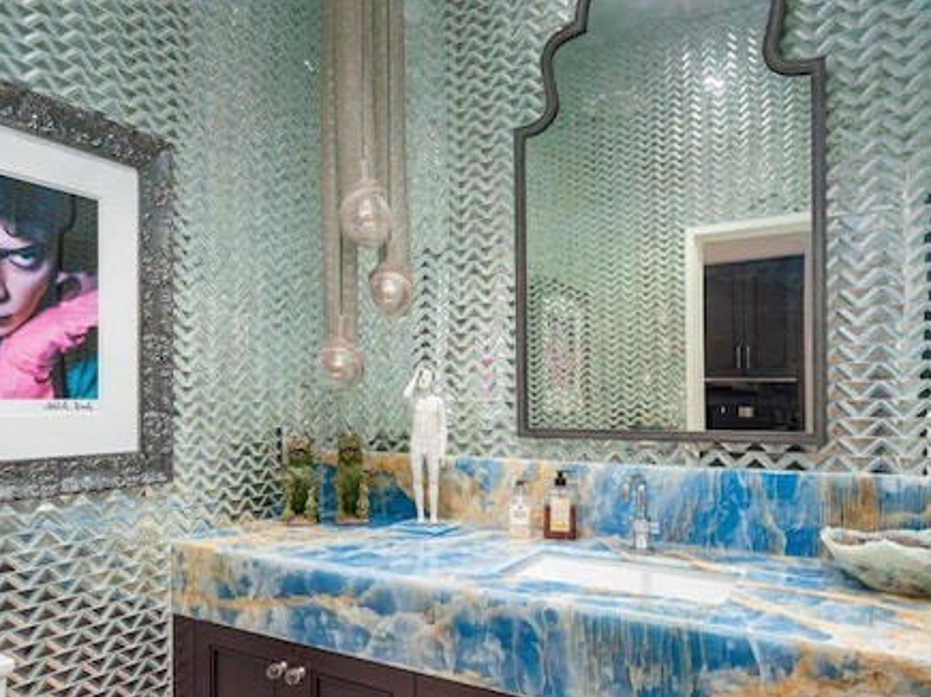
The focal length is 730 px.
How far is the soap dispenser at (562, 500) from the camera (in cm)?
198.9
